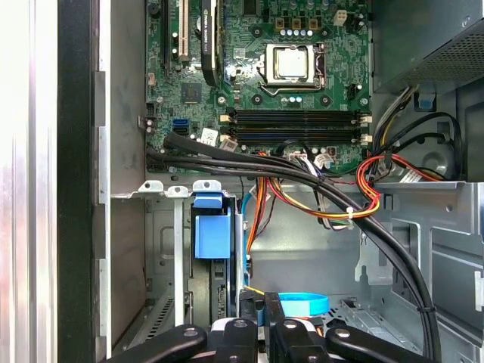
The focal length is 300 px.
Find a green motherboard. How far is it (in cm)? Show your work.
Pixel: (314, 41)
Endpoints: (147, 86), (369, 86)
Size in the image = 369 - 147 = 222 px
True size ≈ 24.4 cm
Distance = focal length · true size / size in the image = 300 · 24.4 / 222 = 33.0 cm
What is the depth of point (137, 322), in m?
0.274
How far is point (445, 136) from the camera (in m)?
0.338
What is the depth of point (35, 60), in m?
0.334
